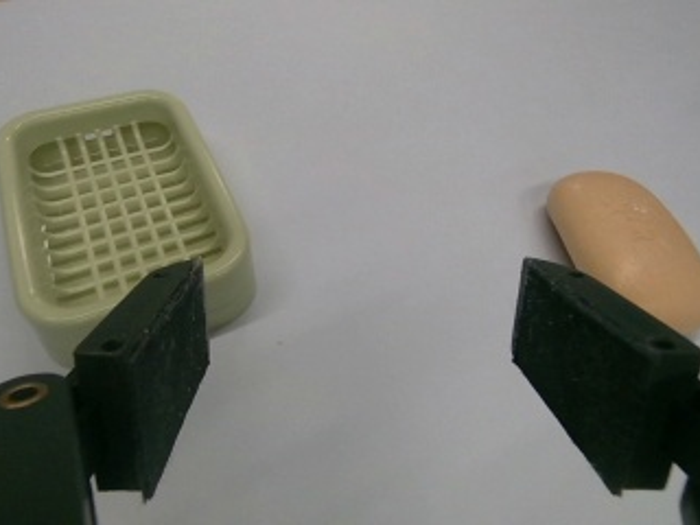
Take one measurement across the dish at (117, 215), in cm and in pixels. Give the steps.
True span ≈ 8.3 cm
Opposite edges: (9, 248), (227, 194)
Span in pixels = √((227 - 9)² + (248 - 194)²) = 225 px
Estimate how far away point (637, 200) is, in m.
0.224
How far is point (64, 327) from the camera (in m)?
0.159
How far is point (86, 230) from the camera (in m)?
0.199
